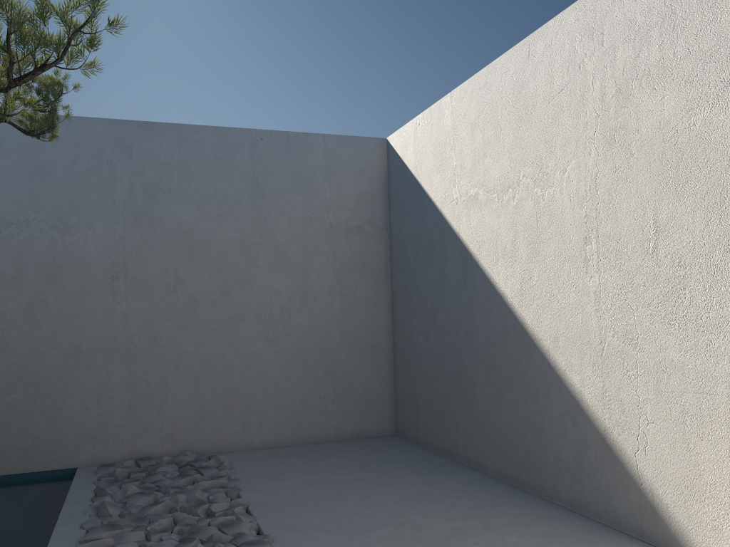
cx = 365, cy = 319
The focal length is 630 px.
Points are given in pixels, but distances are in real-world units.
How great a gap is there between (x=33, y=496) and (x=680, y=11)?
4716mm

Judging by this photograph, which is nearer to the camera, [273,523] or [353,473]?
[273,523]

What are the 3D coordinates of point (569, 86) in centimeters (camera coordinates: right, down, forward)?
(111, -126, 341)

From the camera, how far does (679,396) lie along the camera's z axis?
110 inches

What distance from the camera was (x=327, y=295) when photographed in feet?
18.5

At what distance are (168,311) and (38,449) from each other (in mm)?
1430

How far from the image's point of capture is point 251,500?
390 centimetres

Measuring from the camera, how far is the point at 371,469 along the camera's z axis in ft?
15.0

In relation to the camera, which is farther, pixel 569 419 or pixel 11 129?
pixel 11 129

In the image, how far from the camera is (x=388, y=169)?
5.81m

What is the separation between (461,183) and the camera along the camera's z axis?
4554 millimetres

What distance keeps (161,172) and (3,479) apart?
2666 mm

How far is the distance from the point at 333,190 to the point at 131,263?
6.04ft

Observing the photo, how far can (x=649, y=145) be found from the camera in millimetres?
2907

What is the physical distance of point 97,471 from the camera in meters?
4.70

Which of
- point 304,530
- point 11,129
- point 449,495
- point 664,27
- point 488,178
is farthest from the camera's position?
point 11,129

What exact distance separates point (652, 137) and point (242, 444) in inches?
154

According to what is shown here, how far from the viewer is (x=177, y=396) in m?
5.20

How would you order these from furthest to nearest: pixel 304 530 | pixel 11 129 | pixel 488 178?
pixel 11 129 → pixel 488 178 → pixel 304 530

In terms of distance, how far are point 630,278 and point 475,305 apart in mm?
1480

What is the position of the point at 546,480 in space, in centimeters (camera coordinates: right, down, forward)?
(107, 95, 373)

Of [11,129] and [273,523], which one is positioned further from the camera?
[11,129]

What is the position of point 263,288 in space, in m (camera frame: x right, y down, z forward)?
(-0.88, -0.26, 5.44)
